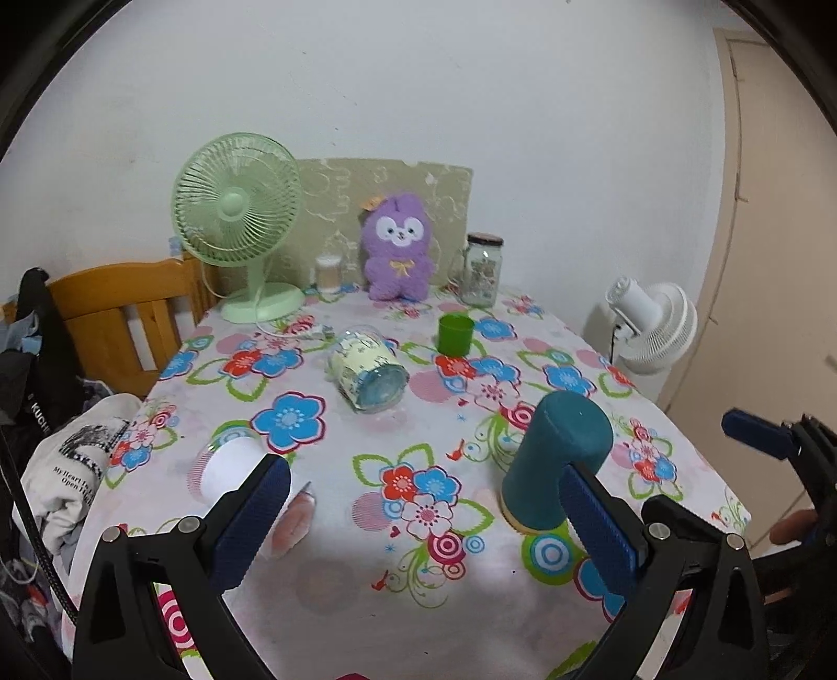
> In standard pixel coordinates, does the purple plush have a larger x-coordinate than the white fan?
No
> To keep a tool well away from the white fan, on which side of the purple plush should it wait, right or left in the image?
Left
> Would a sticker reading 'bigger of the pair' be misplaced if it went on the green cup rather than the purple plush?
Yes
> In standard image coordinates, where y grows downward, which of the purple plush or the teal tumbler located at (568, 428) has the larger y value?
The teal tumbler
> Which vertical edge of the picture, left or right, is furthest from the teal tumbler?
Left
> If a sensor reports each object's distance from the lens in meters, which reading would be higher, the green cup or the teal tumbler?
The green cup
